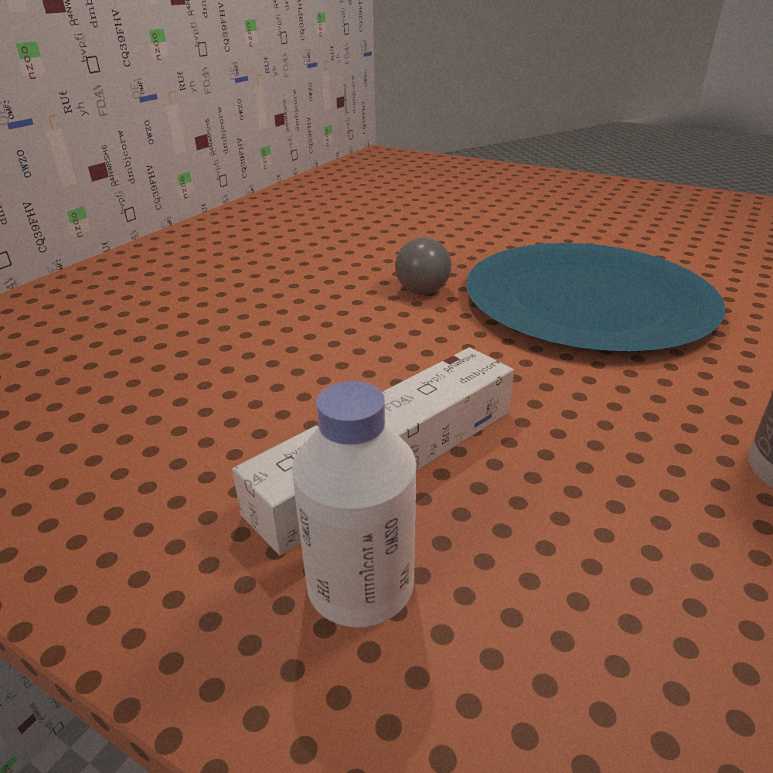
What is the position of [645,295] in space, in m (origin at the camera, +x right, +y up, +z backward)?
(0.258, 0.090, -0.618)

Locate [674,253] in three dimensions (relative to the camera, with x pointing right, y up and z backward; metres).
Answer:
(0.333, 0.154, -0.718)

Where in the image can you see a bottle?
[355, 509]

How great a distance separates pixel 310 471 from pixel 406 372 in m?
0.247

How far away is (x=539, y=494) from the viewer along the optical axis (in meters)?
0.393

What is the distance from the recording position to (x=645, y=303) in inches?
23.78

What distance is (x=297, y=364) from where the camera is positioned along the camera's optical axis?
0.526 m

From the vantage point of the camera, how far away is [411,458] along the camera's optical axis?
29.1cm

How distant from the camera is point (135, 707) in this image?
283mm

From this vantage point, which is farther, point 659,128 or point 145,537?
point 659,128

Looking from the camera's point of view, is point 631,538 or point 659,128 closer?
point 631,538

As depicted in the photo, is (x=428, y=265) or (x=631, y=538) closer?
(x=631, y=538)

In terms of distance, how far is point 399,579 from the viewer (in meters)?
0.308

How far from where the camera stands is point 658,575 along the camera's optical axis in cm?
34.0

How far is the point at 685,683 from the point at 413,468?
6.36 inches

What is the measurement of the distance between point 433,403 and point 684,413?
0.198 meters

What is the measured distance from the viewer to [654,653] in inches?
11.88

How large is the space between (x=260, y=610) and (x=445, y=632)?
0.097 m
